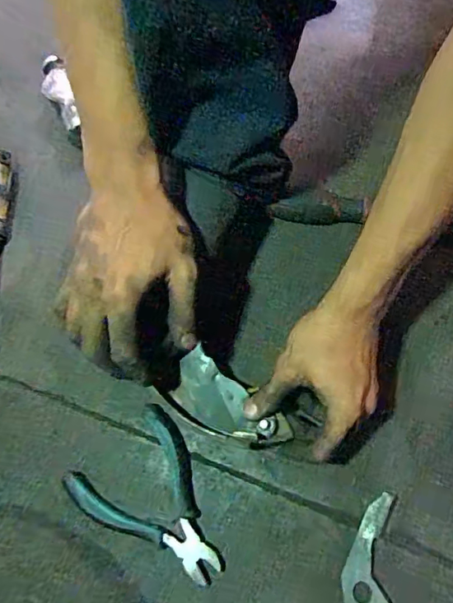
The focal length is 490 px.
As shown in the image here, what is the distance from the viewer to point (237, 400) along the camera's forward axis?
429 mm

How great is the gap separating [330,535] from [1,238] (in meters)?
0.442

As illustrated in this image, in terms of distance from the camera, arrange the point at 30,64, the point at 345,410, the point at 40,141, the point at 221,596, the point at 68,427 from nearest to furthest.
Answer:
the point at 345,410 < the point at 221,596 < the point at 68,427 < the point at 40,141 < the point at 30,64

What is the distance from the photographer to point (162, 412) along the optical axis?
0.474m

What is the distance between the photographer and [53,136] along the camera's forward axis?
0.601m

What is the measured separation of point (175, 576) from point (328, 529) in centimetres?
13.2

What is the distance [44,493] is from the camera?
467 mm

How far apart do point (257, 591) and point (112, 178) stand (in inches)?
13.76

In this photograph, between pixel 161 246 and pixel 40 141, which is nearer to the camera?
pixel 161 246

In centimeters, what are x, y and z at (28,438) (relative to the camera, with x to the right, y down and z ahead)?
(-17.7, 12.6, 48.7)

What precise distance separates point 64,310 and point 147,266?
0.266 ft

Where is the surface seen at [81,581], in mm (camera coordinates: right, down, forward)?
(-117, 236, 440)

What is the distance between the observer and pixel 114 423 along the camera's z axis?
0.482 m

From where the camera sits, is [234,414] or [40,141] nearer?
[234,414]

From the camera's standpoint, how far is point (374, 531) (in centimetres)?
40.4

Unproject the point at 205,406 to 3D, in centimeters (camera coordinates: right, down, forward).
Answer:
(-1.5, 9.2, 43.6)

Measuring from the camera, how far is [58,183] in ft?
1.958

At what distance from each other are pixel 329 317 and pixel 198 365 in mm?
136

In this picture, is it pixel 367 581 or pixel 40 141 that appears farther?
pixel 40 141

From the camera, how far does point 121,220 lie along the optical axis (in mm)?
372

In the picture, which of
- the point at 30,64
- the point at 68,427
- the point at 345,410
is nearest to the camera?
the point at 345,410

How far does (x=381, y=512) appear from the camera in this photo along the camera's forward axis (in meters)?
0.405
